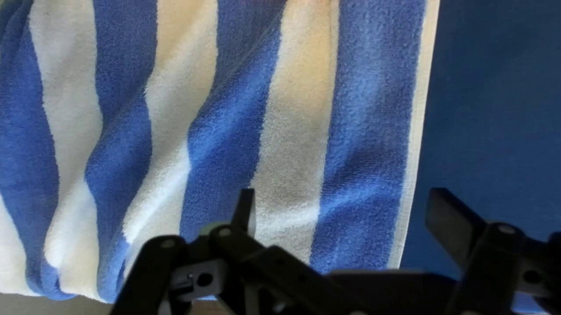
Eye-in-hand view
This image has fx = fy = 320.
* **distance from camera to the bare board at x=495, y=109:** 0.235 m
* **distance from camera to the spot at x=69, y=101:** 0.337 m
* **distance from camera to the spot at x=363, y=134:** 0.259 m
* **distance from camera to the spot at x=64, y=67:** 0.332 m
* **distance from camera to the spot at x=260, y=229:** 0.297 m
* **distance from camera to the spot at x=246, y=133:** 0.289 m
